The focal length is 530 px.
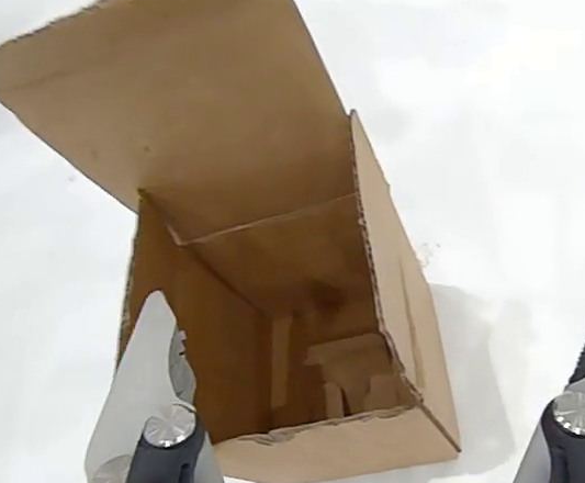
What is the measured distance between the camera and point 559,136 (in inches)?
9.49

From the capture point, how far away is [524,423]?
19.3 cm

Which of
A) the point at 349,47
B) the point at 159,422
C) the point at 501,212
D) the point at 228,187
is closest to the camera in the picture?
the point at 159,422

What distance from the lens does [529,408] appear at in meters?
0.195

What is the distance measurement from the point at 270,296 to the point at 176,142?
0.285 feet

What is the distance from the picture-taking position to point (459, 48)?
292 millimetres

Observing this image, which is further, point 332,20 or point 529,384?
point 332,20

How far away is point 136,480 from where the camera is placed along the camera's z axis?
8.4 cm

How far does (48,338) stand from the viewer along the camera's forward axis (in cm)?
32.8

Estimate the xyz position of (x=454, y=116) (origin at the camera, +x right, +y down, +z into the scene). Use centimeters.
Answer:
(8.0, -6.4, 27.3)

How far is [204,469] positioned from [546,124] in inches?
9.05

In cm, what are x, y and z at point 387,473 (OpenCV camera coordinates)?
(3.5, 9.7, 20.9)

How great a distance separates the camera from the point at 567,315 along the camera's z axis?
0.203 m

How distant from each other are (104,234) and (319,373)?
182 mm

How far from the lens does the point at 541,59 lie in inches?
10.44

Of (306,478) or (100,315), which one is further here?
(100,315)

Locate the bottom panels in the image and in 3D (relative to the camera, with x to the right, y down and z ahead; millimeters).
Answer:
(339,379), at (16, 61, 225)

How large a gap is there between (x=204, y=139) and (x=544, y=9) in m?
0.226
